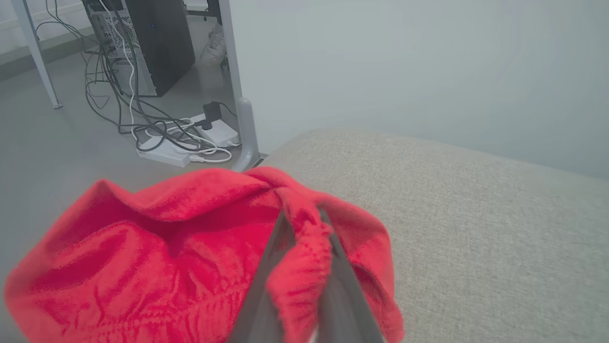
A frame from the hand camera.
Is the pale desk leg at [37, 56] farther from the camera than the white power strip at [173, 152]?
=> Yep
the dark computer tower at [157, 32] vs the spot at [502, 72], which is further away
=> The dark computer tower at [157, 32]
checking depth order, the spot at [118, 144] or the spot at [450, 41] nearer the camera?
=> The spot at [450, 41]
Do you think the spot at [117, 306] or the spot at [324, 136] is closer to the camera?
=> The spot at [117, 306]
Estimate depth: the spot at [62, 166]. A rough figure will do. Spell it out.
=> Thirty-eight inches
